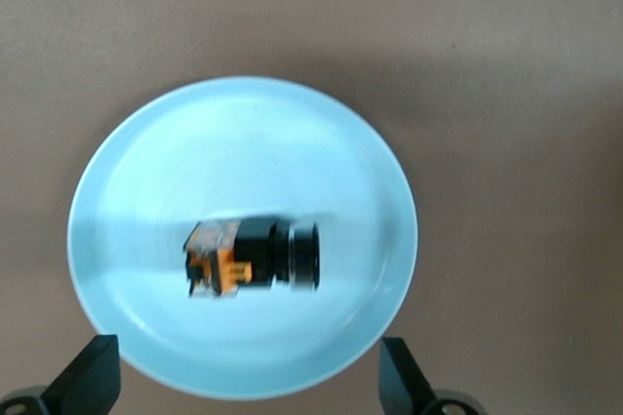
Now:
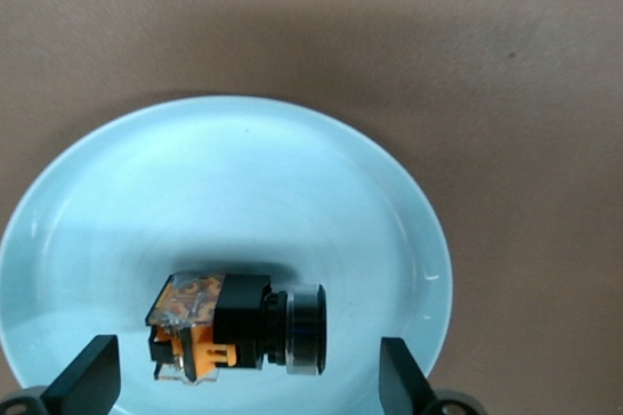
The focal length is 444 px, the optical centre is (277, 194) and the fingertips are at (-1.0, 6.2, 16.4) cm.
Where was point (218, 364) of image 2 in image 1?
[238, 281]
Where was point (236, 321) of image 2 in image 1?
[251, 247]
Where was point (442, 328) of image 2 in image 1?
[411, 261]
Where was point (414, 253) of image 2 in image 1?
[387, 202]
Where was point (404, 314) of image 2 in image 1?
[382, 252]
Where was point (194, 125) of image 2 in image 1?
[213, 104]
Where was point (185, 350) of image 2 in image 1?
[213, 270]
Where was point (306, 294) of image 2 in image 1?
[303, 229]
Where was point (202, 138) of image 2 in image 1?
[220, 113]
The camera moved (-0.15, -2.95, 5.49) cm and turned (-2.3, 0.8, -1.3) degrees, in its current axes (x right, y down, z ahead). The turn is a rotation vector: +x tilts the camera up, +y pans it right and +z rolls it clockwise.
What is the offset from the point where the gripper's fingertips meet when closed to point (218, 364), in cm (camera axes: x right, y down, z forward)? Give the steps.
Match in image 1: (238, 281)
Lens distortion: small
With the camera's turn undone = (238, 281) rotated by (2.3, -0.8, 1.3) degrees = (230, 262)
Disparity in y = 262 - 364 = -102 px
Pixels from centre = 262 - 194 = 68 px
Depth = (focal length * move down - pixels from centre * move ahead) / disparity = (444 * (-2.95) - 68 * 5.49) / (-102) = (-1309.8 - 373.32) / (-102) = -1683.12 / (-102) = 16.5 cm
Right of the camera = (x - centre x) * depth / focal length = (218 - 277) * 16.5 / 444 = -2.2 cm
Down from the camera = (y - centre y) * depth / focal length = (364 - 194) * 16.5 / 444 = 6.3 cm
Offset = (right, down, depth) - fingertips = (-2.2, 6.3, 16.5) - (-1.0, 6.2, 16.4) = (-1.2, 0.1, 0.1) cm
Between the fingers? yes
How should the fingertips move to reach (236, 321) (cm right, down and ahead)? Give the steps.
Match in image 1: (251, 247)
Lens distortion: small
With the camera's turn undone = (251, 247) rotated by (2.3, -0.8, 1.3) degrees = (244, 228)
Disparity in y = 228 - 321 = -93 px
Pixels from centre = 228 - 194 = 34 px
Depth = (focal length * move down - pixels from centre * move ahead) / disparity = (444 * (-2.95) - 34 * 5.49) / (-93) = (-1309.8 - 186.66) / (-93) = -1496.46 / (-93) = 16.1 cm
Right of the camera = (x - centre x) * depth / focal length = (236 - 277) * 16.1 / 444 = -1.5 cm
Down from the camera = (y - centre y) * depth / focal length = (321 - 194) * 16.1 / 444 = 4.6 cm
Offset = (right, down, depth) - fingertips = (-1.5, 4.6, 16.1) - (-1.0, 6.2, 16.4) = (-0.5, -1.6, -0.3) cm
Between the fingers? maybe
